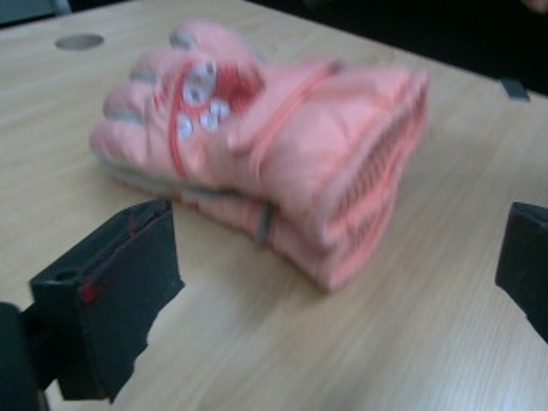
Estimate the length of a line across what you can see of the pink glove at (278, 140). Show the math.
True size ≈ 16.2 cm
Edge pixels: (132, 79), (394, 189)
Size in pixels = √((394 − 132)² + (189 − 79)²) = 284 px
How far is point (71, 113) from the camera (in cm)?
31.1
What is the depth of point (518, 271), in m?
0.087
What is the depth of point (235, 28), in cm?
47.6
